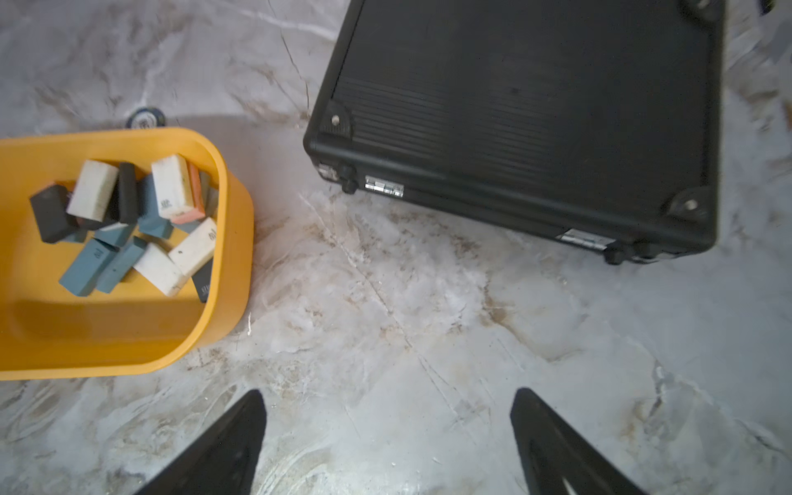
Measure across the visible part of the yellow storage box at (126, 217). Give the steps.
Actual span ≈ 16.7 cm
Endpoints: (126, 130), (126, 374)
Apparent span = 374 - 130 = 244 px
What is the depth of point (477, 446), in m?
0.22
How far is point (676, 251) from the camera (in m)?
0.19
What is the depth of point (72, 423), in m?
0.23
